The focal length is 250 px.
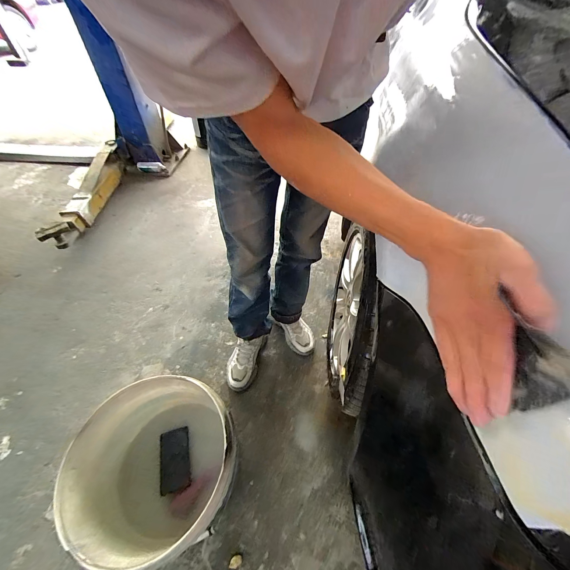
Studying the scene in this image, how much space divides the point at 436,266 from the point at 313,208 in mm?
480

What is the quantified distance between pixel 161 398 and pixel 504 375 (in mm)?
700

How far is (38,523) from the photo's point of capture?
0.665 metres

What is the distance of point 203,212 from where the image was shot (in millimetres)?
1581

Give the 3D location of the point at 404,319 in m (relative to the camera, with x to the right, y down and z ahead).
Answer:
(0.172, 0.049, 0.358)

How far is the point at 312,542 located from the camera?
66.4 cm

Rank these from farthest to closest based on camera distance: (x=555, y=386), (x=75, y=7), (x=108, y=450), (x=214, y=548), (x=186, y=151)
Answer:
1. (x=186, y=151)
2. (x=75, y=7)
3. (x=214, y=548)
4. (x=108, y=450)
5. (x=555, y=386)

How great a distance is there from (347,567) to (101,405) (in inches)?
28.84

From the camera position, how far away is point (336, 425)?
83.9 cm

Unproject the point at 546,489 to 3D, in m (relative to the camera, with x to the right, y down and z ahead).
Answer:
(0.194, 0.152, 0.186)

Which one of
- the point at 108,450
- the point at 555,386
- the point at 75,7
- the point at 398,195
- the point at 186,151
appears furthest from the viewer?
the point at 186,151

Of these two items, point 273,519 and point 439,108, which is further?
point 273,519

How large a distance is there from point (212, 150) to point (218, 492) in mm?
670

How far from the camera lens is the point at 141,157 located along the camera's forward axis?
179.6 centimetres

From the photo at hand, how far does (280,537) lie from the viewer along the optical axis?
2.184ft

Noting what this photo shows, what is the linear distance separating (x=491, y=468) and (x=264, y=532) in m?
0.709

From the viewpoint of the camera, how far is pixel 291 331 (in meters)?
0.991

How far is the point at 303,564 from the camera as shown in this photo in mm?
639

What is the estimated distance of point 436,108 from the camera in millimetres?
391

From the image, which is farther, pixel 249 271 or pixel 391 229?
pixel 249 271

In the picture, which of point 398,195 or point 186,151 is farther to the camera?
point 186,151

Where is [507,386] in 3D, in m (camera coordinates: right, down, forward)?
(0.184, 0.084, 0.207)

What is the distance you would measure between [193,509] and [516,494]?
618 millimetres
